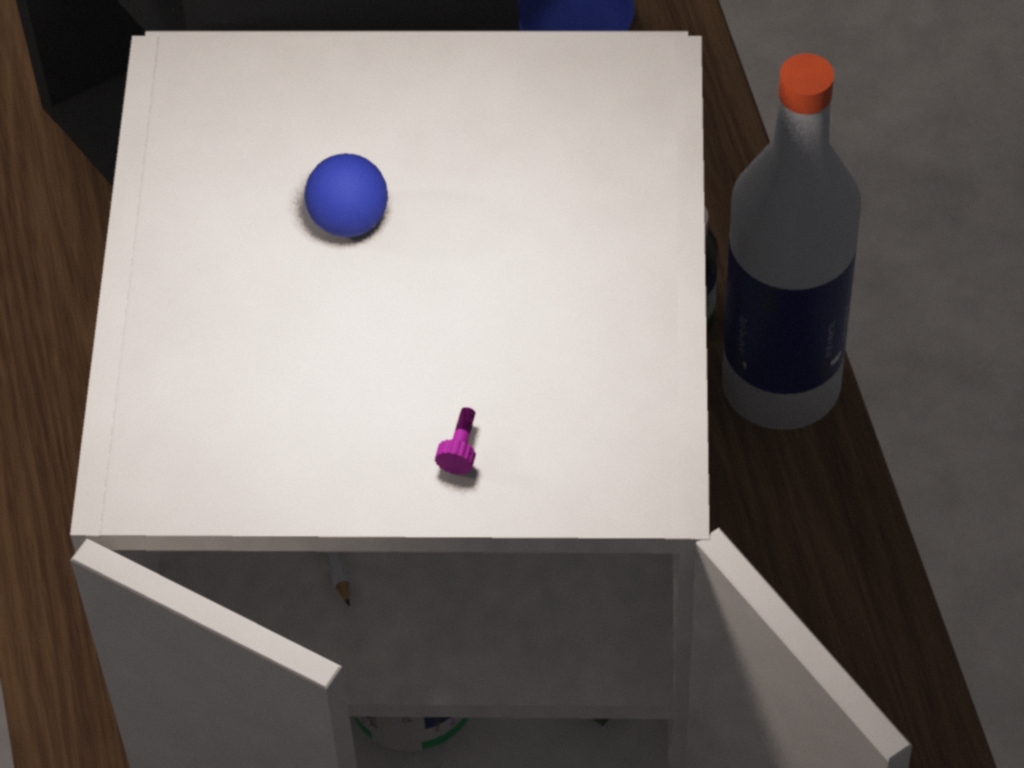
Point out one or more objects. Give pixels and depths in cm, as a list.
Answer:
- bolt [457, 447]: 144.8 cm

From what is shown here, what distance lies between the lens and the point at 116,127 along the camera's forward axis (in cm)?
202.5

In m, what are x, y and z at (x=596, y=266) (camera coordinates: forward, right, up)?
(1.531, 0.043, 0.060)

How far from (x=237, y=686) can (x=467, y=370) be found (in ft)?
0.636

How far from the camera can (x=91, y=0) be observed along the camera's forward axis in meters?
1.988

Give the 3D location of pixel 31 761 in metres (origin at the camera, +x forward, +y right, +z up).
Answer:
(1.777, -0.284, -0.223)

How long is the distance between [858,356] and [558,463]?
1577 millimetres

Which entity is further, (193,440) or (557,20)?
(557,20)

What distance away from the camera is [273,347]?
1508 millimetres

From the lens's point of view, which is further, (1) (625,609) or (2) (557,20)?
(2) (557,20)

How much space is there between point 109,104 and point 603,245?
1.982 ft

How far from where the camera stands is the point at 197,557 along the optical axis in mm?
1638

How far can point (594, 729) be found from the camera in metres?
1.763

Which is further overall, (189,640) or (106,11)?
(106,11)

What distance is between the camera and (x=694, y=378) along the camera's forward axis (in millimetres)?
1490

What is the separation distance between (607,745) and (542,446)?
341 mm

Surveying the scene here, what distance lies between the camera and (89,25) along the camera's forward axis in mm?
2004

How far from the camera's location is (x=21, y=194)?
201.7 cm
